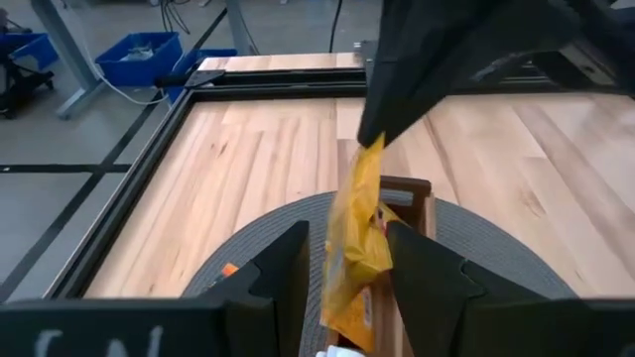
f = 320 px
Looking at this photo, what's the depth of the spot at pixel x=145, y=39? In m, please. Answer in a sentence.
Looking through the camera, the spot at pixel x=145, y=39 is about 2.517 metres away.

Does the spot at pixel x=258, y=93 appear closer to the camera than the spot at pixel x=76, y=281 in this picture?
No.

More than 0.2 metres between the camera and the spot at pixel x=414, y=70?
No.

